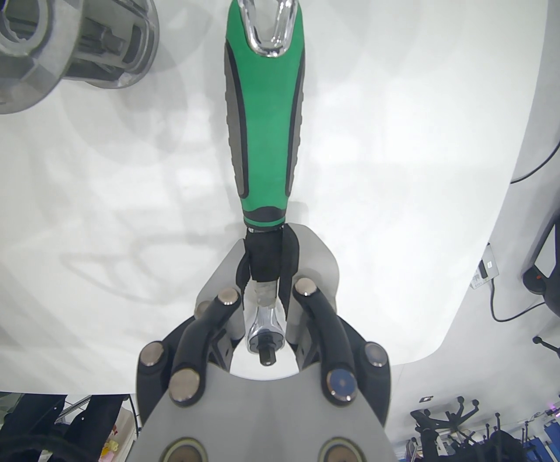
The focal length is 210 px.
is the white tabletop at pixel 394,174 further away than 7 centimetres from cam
Yes

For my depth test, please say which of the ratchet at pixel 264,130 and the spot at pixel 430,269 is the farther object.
spot at pixel 430,269

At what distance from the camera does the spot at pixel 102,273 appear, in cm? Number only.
14.8

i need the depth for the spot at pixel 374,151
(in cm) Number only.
10.5

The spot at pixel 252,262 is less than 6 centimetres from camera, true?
No

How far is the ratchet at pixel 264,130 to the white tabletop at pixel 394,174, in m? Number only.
0.079

